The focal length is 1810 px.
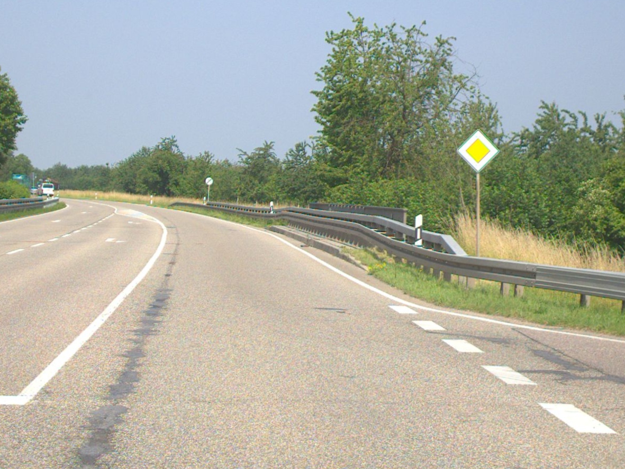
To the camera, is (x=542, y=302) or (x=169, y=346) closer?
(x=169, y=346)

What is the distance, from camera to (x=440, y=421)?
37.7 feet

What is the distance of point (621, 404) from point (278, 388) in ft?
7.92

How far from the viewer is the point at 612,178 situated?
6994cm

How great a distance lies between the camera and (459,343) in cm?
1710

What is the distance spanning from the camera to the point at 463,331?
18528 millimetres

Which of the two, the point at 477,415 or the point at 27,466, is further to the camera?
the point at 477,415

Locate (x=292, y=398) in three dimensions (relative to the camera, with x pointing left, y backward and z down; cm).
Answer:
(14, -1239, 112)

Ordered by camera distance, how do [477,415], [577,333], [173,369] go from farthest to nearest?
1. [577,333]
2. [173,369]
3. [477,415]

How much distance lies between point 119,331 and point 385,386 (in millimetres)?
4639

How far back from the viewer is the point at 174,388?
12.9 m

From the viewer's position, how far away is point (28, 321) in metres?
18.4

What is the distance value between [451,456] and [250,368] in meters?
4.43

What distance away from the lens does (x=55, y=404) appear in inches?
466

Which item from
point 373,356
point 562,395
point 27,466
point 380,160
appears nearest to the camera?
point 27,466

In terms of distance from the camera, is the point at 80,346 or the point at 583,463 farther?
the point at 80,346

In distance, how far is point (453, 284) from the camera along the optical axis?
85.9 ft

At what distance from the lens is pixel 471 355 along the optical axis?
15.9 m

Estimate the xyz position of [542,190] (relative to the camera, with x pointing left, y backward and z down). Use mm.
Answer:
(-8973, -70969, -1705)

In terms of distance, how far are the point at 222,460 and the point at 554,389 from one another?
4394mm

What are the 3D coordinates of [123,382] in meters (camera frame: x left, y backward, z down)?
(1.38, -13.17, 1.07)

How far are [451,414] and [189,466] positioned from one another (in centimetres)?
278

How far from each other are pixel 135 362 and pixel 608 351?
4691mm
